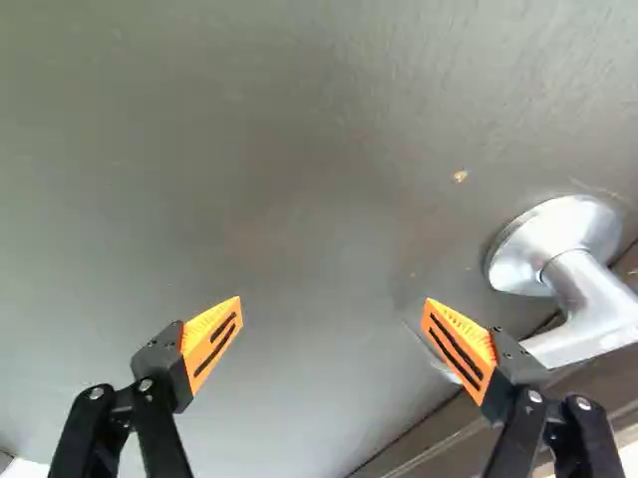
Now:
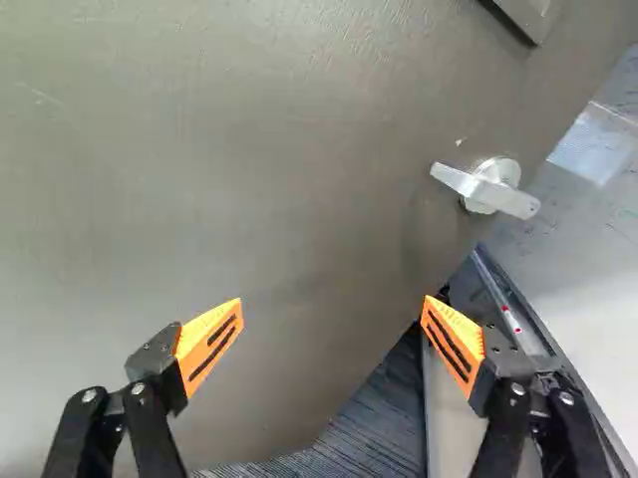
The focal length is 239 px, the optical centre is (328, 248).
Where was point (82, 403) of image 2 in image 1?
on the gripper
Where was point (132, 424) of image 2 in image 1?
on the gripper
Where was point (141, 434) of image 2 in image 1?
on the gripper
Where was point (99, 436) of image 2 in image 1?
on the gripper
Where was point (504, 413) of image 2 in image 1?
on the gripper
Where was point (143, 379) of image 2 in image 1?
on the gripper
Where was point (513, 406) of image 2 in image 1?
on the gripper
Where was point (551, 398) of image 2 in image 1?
on the gripper
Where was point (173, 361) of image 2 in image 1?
on the gripper
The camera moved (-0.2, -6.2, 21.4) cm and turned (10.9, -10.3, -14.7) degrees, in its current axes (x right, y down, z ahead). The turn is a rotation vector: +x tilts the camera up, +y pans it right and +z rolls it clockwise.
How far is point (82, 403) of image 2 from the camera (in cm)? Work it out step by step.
Match in image 1: it moves with the camera, so can't triangulate
Depth ≈ 9.4 cm
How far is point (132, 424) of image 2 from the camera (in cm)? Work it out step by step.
Match in image 1: it moves with the camera, so can't triangulate
Depth ≈ 9.1 cm
